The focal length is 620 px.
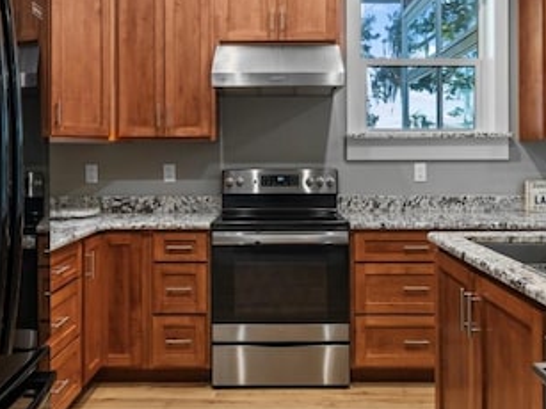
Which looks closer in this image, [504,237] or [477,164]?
[504,237]

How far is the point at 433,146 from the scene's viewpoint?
155 inches

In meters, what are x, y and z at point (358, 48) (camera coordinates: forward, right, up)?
(3.87, 0.54, 0.99)

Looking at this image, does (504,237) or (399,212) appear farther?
(399,212)

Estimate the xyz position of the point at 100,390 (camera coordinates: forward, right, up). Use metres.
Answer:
(3.44, -0.92, -0.98)

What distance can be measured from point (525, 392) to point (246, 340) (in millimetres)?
1989

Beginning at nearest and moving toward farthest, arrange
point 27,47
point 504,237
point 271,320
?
point 27,47, point 504,237, point 271,320

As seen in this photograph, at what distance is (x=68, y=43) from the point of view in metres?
3.34

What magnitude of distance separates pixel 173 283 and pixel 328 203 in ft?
3.51

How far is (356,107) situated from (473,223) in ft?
3.58

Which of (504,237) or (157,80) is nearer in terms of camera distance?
(504,237)

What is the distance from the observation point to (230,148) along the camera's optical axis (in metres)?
3.93

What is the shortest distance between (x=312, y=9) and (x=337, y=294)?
162 cm

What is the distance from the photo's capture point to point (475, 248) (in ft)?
6.65

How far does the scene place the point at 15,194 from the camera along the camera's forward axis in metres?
1.42

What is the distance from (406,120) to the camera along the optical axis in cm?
403

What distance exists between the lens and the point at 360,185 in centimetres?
396

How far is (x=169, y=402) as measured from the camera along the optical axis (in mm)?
3267

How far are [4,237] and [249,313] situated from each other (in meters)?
2.17

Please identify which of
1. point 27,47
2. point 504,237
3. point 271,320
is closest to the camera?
point 27,47

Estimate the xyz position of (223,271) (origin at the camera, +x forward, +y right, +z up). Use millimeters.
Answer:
(3365, -263, -346)

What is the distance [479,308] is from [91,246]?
6.61ft

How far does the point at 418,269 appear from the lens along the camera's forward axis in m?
3.38
